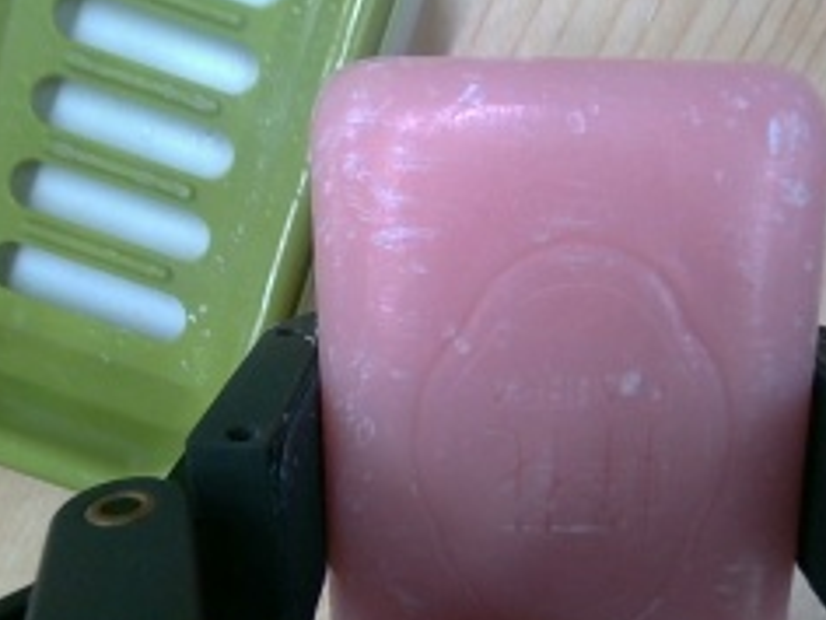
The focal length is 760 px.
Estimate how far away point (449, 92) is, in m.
0.063
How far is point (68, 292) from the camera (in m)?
0.153
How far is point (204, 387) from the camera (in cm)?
15.5
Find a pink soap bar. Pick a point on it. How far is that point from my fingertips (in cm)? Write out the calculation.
Where the fingertips would meet: at (540, 371), depth ≈ 11.2 cm
Pink soap bar: at (568, 208), depth ≈ 6.3 cm
Forward = object depth − fingertip depth = 6.3 − 11.2 = -4.9 cm
Right of the fingertips ≈ -0.2 cm
Down from the fingertips ≈ -1.4 cm
Straight-line distance = √(forward² + right² + down²) = √((-4.9)² + (-0.2)² + (-1.4)²) = 5.1 cm
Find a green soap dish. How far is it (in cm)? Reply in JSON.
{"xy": [33, 260], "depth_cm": 15.2}
